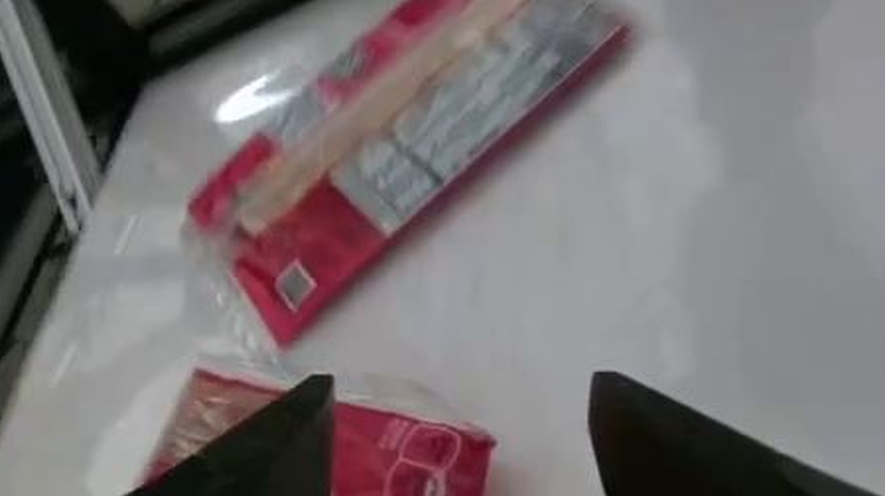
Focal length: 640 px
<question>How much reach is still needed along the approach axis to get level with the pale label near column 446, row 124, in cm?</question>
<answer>12.6 centimetres ahead.</answer>
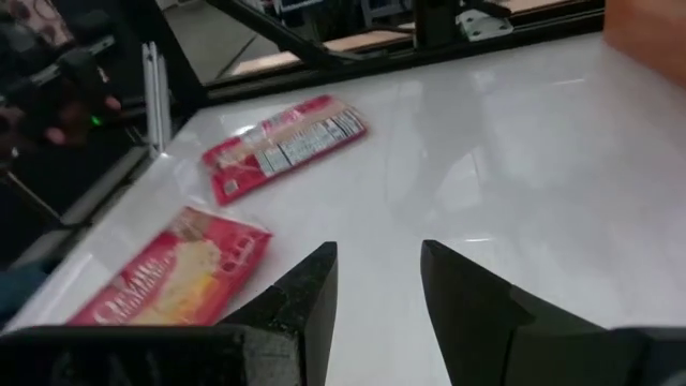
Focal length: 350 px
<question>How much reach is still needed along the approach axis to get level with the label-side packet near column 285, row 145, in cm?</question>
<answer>24.2 centimetres ahead.</answer>
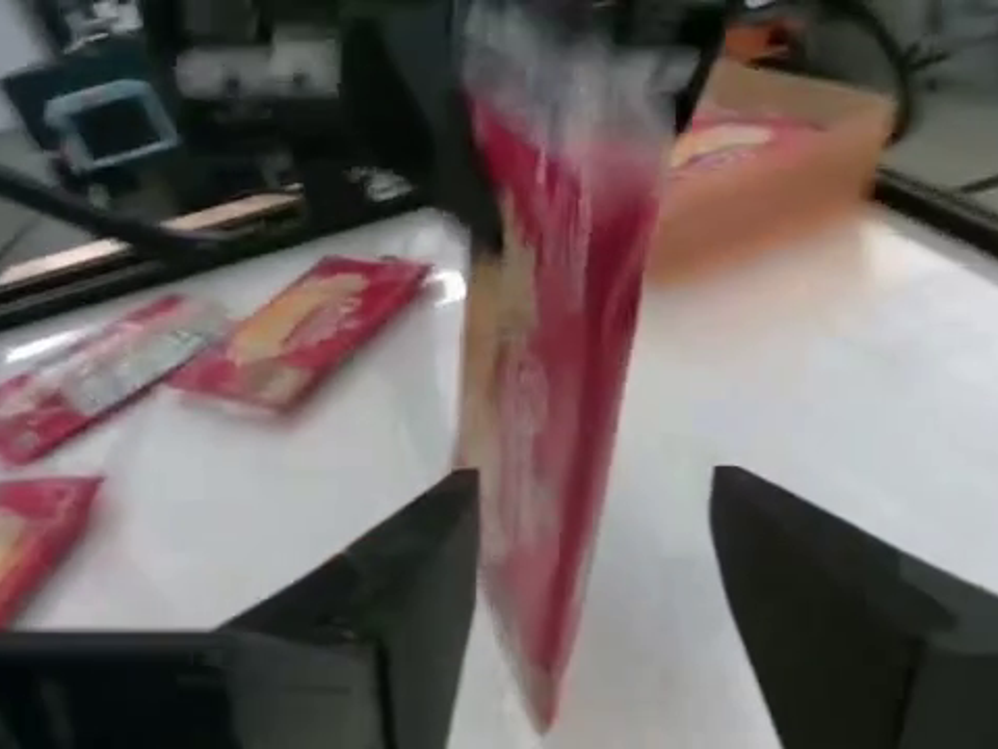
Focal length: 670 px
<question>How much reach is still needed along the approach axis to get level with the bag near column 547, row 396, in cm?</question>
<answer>4.8 centimetres ahead.</answer>
